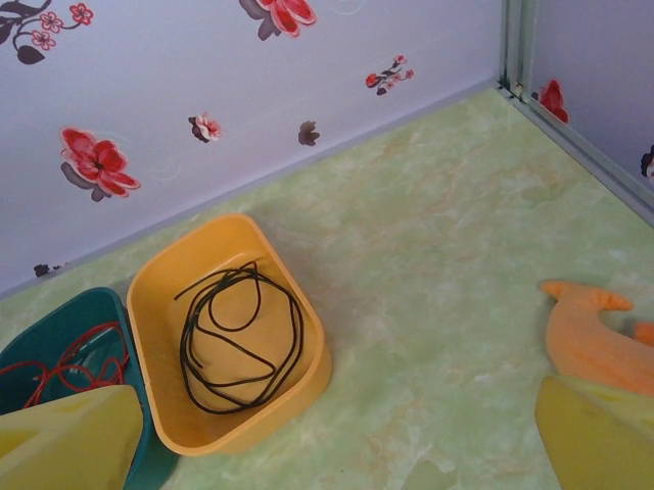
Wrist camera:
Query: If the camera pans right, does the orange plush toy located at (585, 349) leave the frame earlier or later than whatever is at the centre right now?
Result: Later
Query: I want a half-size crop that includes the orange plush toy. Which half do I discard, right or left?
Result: Left
